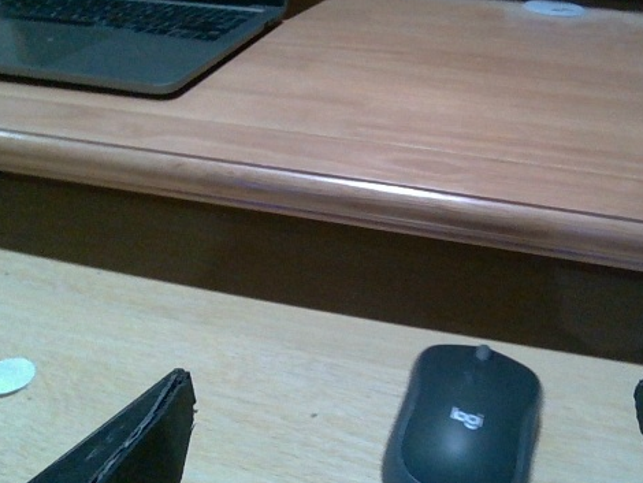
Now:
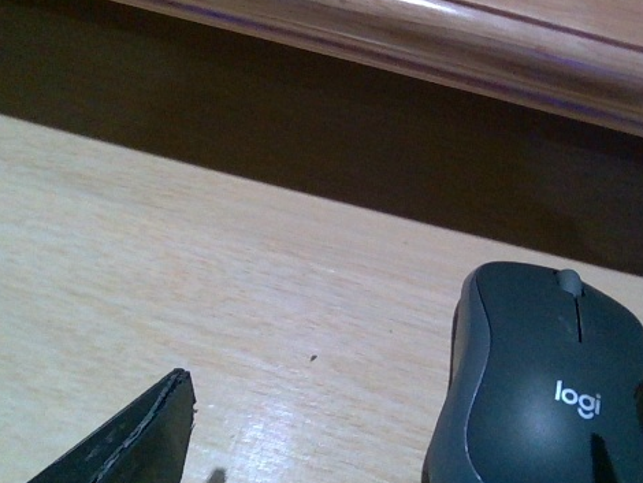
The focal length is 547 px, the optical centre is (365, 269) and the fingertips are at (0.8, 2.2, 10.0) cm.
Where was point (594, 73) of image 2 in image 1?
[476, 217]
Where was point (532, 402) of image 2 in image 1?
[439, 422]
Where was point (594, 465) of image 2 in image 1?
[477, 457]
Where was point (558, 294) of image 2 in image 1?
[469, 360]
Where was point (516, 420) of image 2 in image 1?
[428, 433]
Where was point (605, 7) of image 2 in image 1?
[484, 176]
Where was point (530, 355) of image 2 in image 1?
[441, 395]
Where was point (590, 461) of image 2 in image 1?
[474, 455]
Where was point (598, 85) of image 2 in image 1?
[481, 224]
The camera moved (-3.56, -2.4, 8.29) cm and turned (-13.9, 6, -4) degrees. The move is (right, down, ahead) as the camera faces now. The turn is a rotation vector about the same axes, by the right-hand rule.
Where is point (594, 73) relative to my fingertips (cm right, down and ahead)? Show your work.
Same point in image 1: (476, 217)
Lens distortion: small
Without the rotation = (476, 217) rotated by (13.9, -6, 4) degrees = (430, 86)
Disparity in x = 430 − 594 = -164 px
Pixels from centre = 430 − 365 = 65 px
Depth = (focal length × move right − pixels from centre × move ahead) ÷ disparity = (547 × (-3.56) − 65 × 8.29) ÷ (-164) = (-1947.32 − 538.85) ÷ (-164) = -2486.17 ÷ (-164) = 15.2 cm
Right of the camera = (x − centre x) × depth ÷ focal length = (594 − 365) × 15.2 ÷ 547 = 6.4 cm
Down from the camera = (y − centre y) × depth ÷ focal length = (73 − 269) × 15.2 ÷ 547 = -5.4 cm
From the fingertips = (right, down, depth) − fingertips = (6.4, -5.4, 15.2) − (0.8, 2.2, 10.0) = (5.6, -7.6, 5.2) cm
Between the fingers? no
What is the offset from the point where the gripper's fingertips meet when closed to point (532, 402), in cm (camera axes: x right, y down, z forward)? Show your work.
Same point in image 1: (439, 422)
Lens distortion: small
Without the rotation = (439, 422) rotated by (13.9, -6, 4) degrees = (374, 287)
Disparity in x = 374 − 532 = -158 px
Pixels from centre = 374 − 365 = 9 px
Depth = (focal length × move right − pixels from centre × move ahead) ÷ disparity = (547 × (-3.56) − 9 × 8.29) ÷ (-158) = (-1947.32 − 74.61) ÷ (-158) = -2021.93 ÷ (-158) = 12.8 cm
Right of the camera = (x − centre x) × depth ÷ focal length = (532 − 365) × 12.8 ÷ 547 = 3.9 cm
Down from the camera = (y − centre y) × depth ÷ focal length = (402 − 269) × 12.8 ÷ 547 = 3.1 cm
From the fingertips = (right, down, depth) − fingertips = (3.9, 3.1, 12.8) − (0.8, 2.2, 10.0) = (3.1, 0.9, 2.8) cm
Between the fingers? no
